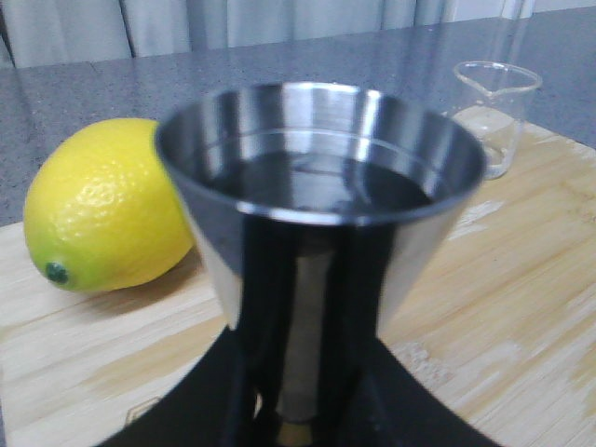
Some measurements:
Q1. What's nearer the camera in this picture, the point at (426, 392) or the point at (148, 242)?
A1. the point at (426, 392)

Q2. What's the camera's distance to the point at (277, 318)? I need it in centimeters.
A2. 6.6 cm

Q3. Guess how far the point at (321, 140) is from the lens. I need it in centimeters.
A3. 9.6 cm

Q4. Where along the depth axis is the point at (489, 24), counting from the camera? I need it in centimeters.
A4. 75.2 cm

